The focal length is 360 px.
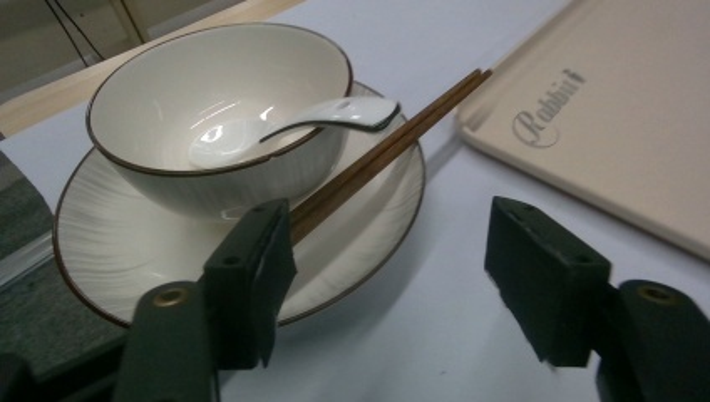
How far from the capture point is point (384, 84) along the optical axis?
28.4 cm

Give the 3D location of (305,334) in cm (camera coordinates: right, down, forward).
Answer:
(-2.2, 6.0, 16.4)

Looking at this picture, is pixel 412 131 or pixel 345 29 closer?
pixel 412 131

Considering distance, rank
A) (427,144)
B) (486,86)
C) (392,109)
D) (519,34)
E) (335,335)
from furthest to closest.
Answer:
1. (519,34)
2. (486,86)
3. (427,144)
4. (335,335)
5. (392,109)

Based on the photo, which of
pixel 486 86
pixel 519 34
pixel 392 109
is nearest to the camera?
pixel 392 109

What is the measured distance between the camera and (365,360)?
156mm

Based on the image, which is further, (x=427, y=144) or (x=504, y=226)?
(x=427, y=144)

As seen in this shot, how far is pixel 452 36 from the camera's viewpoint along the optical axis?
12.96 inches

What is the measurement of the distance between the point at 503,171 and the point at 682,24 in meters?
0.269

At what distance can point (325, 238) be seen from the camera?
19.0cm

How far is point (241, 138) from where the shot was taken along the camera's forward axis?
200mm

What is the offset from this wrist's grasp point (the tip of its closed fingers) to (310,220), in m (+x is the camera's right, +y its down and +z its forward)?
(-0.029, 0.001, 0.046)

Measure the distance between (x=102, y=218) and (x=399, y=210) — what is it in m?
0.154

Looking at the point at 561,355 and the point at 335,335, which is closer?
the point at 561,355

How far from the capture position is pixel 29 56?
1.138 metres

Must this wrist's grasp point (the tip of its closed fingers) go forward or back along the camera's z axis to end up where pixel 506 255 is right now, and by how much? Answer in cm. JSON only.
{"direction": "back", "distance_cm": 2.4}

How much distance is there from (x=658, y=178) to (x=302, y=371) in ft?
0.747

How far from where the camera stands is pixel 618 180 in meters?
0.213

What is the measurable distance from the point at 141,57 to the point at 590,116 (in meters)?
0.280

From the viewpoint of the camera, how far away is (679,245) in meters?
0.183

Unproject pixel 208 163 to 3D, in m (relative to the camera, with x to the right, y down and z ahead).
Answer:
(-0.079, -0.020, 0.195)

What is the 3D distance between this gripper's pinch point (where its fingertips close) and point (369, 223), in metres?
0.078

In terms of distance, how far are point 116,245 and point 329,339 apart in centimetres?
11.8

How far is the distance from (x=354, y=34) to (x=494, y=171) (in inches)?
7.71

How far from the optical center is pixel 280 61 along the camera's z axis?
0.200m

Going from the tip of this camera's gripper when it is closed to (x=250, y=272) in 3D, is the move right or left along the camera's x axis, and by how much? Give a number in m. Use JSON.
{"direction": "left", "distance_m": 0.030}

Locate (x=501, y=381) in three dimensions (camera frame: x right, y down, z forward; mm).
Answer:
(60, 74, 149)
